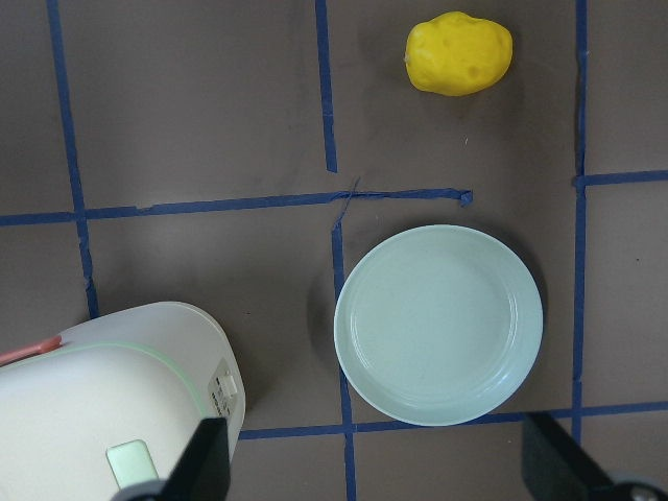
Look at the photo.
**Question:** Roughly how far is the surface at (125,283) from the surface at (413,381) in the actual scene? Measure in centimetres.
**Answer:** It's about 30.3 cm.

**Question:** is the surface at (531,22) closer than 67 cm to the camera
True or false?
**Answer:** true

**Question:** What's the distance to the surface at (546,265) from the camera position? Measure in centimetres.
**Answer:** 47.7 cm from the camera.

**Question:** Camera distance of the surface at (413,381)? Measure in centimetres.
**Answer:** Close to 48.6 cm.

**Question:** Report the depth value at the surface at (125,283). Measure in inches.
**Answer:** Estimated at 18.7 in.

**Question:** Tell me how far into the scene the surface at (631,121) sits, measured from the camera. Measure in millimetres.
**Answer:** Maybe 455 mm.

